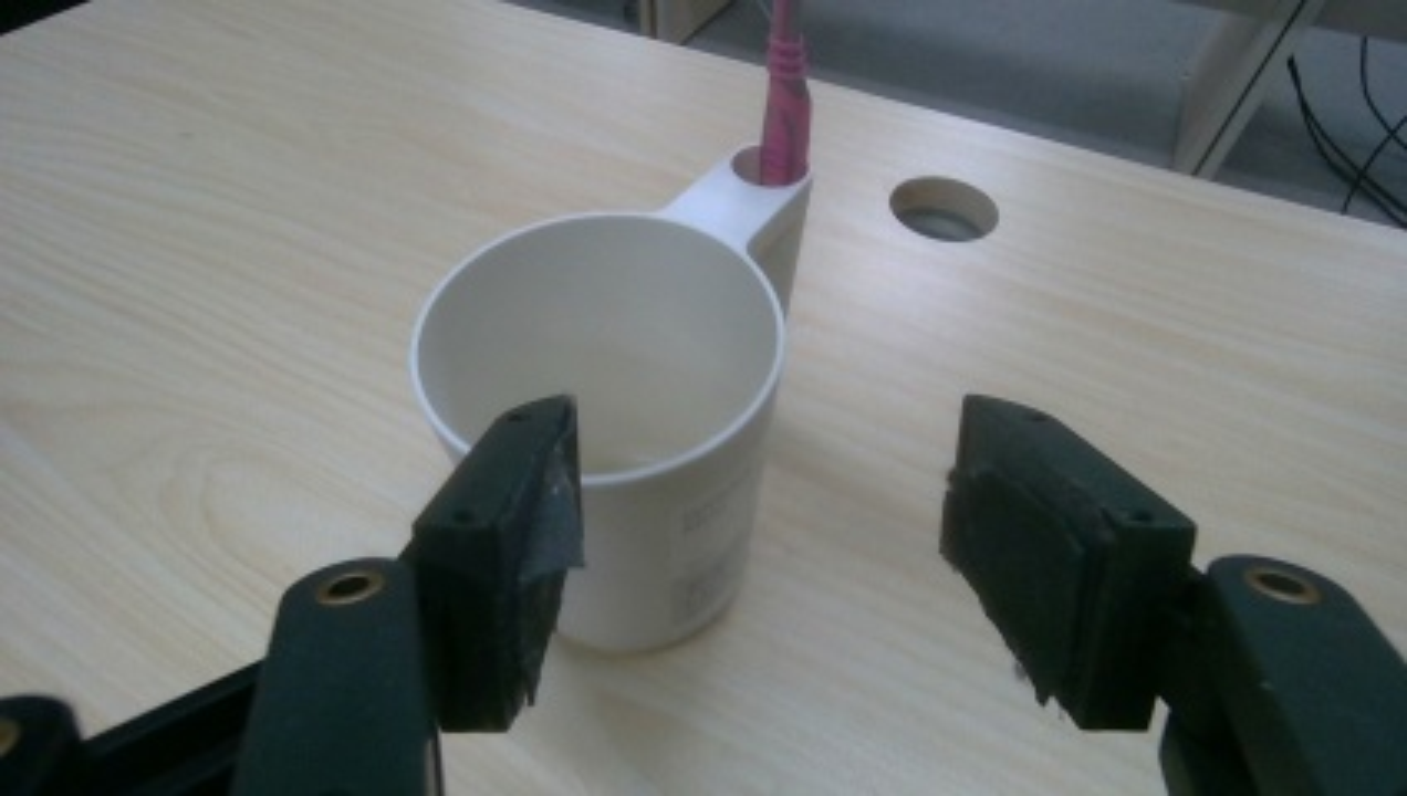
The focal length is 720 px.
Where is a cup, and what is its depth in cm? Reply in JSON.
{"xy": [618, 306], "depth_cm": 18.4}
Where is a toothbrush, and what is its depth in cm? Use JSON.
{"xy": [788, 97], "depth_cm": 16.3}
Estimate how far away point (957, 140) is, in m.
0.367
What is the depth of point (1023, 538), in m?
0.080
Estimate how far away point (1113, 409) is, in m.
0.258
